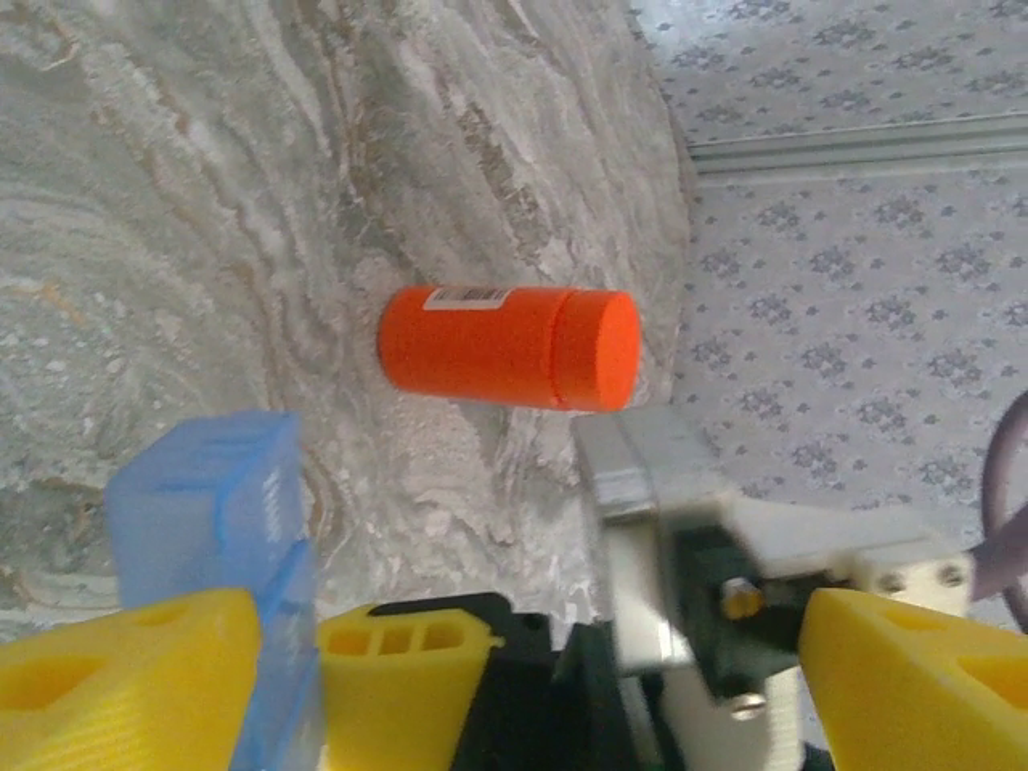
the orange container physical width (cm) = 4.9
the orange container size along longest axis (cm) = 11.6
